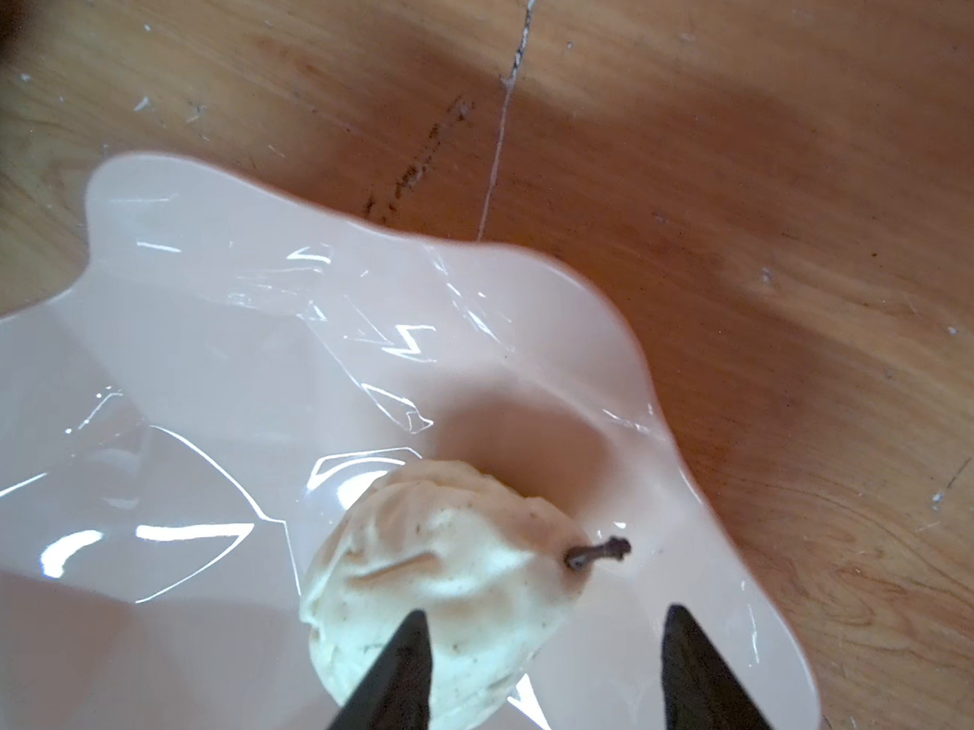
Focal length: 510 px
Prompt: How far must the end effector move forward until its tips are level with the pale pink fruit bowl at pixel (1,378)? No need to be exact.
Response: Something like 6 centimeters.

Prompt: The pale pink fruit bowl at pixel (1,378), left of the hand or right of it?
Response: Left for the pale pink fruit bowl at pixel (1,378).

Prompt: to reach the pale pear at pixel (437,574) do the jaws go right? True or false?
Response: False.

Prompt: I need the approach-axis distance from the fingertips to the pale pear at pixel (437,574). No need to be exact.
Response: About 2 centimeters, forward only.

